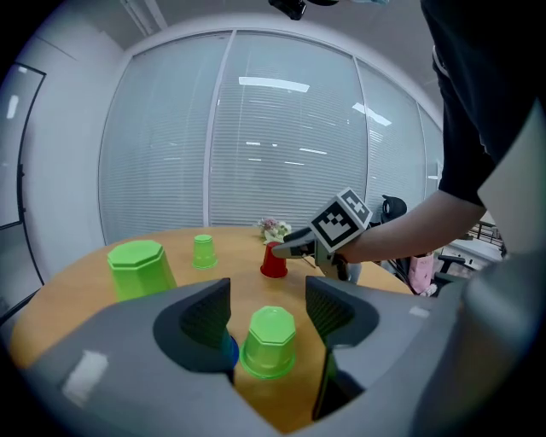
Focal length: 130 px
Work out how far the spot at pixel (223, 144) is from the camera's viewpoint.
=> Somewhere near 68.2 centimeters.
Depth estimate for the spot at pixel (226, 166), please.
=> It's roughly 70.8 centimeters from the lens.
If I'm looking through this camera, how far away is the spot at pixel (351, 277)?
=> Estimated at 19.6 centimeters.
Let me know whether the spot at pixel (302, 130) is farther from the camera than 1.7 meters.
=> no
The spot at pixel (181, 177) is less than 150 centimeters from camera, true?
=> yes
